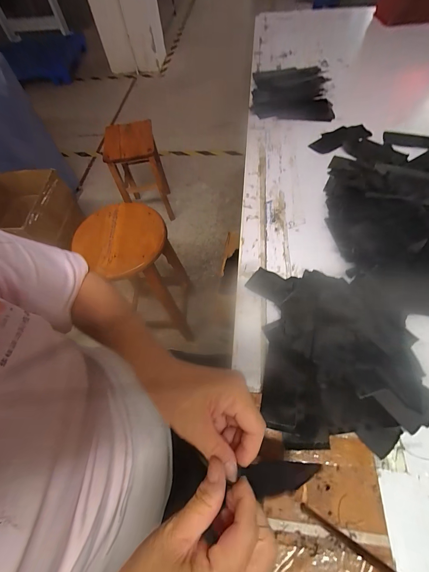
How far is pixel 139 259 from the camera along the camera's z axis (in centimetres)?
73.3

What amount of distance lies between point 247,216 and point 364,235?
0.229 m

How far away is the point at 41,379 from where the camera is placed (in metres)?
0.214

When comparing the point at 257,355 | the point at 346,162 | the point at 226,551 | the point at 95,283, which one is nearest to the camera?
the point at 226,551

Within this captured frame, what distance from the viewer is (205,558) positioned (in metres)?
0.161

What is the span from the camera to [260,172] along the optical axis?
2.072 ft

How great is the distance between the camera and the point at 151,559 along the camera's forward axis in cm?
16.6

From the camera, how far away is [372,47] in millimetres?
1093

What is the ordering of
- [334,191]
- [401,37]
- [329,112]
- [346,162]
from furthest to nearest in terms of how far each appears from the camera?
[401,37] > [329,112] > [346,162] > [334,191]

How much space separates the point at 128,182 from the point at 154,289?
1.056 meters

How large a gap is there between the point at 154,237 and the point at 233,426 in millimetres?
610

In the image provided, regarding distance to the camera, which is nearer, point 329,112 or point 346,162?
point 346,162

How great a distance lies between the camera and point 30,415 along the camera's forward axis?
0.200 m

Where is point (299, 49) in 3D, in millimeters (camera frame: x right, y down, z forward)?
(328, -909, 990)

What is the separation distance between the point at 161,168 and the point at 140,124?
0.244m

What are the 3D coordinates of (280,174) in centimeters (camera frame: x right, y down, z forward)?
(16.2, -27.2, 62.7)

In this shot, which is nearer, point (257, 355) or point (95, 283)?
point (95, 283)

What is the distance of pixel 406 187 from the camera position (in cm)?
44.2

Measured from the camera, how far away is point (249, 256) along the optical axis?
0.504 m

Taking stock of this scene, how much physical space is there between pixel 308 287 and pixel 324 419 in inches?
7.98

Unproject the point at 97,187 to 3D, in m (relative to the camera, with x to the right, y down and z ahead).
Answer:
(-0.914, -0.769, 2.017)

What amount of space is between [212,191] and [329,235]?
54.69 inches

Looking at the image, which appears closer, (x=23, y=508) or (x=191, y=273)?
(x=23, y=508)
